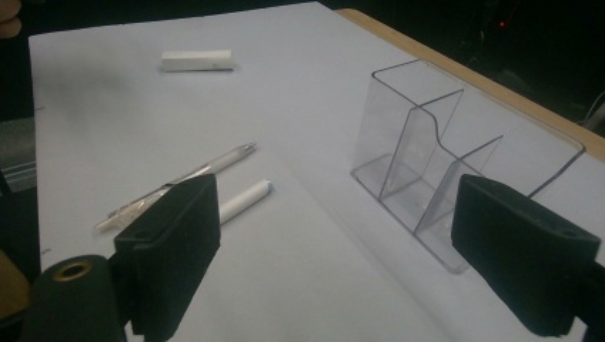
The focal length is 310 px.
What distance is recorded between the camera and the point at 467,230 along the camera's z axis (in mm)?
88

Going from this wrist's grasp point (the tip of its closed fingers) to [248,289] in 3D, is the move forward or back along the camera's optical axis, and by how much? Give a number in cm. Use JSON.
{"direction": "forward", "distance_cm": 9.4}

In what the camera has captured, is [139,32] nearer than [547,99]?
Yes

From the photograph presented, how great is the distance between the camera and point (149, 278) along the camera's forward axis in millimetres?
61

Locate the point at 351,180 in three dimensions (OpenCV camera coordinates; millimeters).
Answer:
(46, 9, 289)

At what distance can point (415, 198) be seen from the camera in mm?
232

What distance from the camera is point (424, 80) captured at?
0.797 feet

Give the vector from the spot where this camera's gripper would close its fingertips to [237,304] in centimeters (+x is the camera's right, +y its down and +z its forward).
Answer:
(-5.1, 8.0, 8.7)

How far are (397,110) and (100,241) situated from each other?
233 mm

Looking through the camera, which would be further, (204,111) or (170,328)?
(204,111)

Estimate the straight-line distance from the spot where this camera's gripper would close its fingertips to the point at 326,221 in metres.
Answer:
0.14

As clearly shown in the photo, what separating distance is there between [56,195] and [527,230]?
30.9cm

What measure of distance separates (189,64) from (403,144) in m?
0.31

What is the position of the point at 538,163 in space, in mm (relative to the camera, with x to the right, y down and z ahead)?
(163, -5, 213)

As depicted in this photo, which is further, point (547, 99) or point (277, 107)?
point (547, 99)

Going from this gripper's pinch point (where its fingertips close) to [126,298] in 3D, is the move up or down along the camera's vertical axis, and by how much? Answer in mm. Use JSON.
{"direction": "down", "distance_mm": 19}

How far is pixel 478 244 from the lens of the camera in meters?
0.08

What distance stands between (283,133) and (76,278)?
11.15 inches

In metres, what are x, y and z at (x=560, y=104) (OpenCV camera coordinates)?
(1.278, -0.328, 1.527)

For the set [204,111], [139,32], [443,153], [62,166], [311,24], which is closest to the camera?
[443,153]

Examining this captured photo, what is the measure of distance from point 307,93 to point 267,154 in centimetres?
12.8

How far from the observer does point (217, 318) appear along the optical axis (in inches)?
7.59

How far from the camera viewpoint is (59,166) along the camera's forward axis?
27.4 centimetres

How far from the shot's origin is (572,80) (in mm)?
1458

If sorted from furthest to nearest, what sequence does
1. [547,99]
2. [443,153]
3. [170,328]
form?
1. [547,99]
2. [443,153]
3. [170,328]

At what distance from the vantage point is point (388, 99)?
0.22 m

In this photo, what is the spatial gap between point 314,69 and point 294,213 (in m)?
0.26
